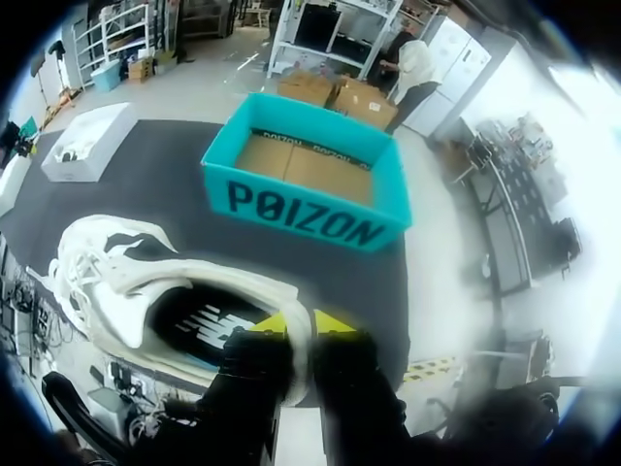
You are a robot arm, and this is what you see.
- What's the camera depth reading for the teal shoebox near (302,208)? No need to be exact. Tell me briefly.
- Looking through the camera, the teal shoebox near (302,208) is about 369 mm away.
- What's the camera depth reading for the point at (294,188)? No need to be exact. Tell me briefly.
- Looking through the camera, the point at (294,188) is about 324 mm away.
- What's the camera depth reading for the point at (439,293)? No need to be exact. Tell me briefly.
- Looking through the camera, the point at (439,293) is about 1407 mm away.
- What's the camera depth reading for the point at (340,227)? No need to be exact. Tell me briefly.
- Looking through the camera, the point at (340,227) is about 407 mm away.
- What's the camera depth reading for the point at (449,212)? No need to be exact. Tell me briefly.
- Looking through the camera, the point at (449,212) is about 1879 mm away.
